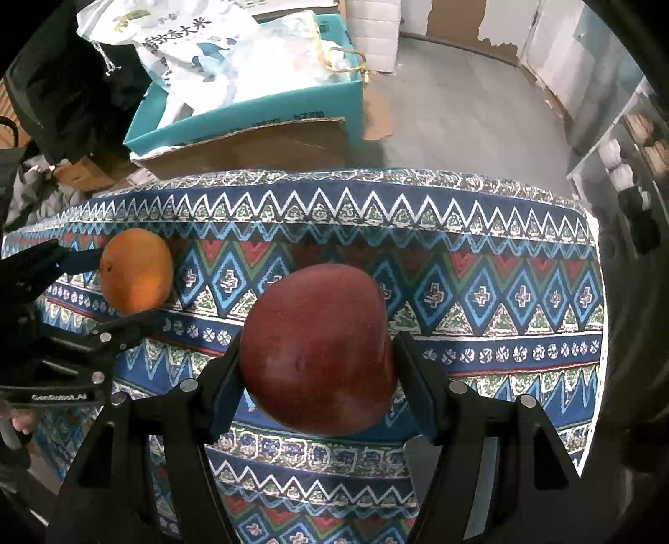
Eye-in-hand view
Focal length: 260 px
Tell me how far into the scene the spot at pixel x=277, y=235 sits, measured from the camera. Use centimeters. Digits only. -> 17.0
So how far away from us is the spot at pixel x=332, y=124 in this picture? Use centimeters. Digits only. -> 29.8
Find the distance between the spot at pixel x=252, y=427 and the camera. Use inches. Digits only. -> 6.1
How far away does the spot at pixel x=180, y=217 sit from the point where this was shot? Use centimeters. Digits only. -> 17.8
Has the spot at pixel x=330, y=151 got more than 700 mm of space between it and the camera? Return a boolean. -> False
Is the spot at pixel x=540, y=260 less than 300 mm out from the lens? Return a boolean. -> True
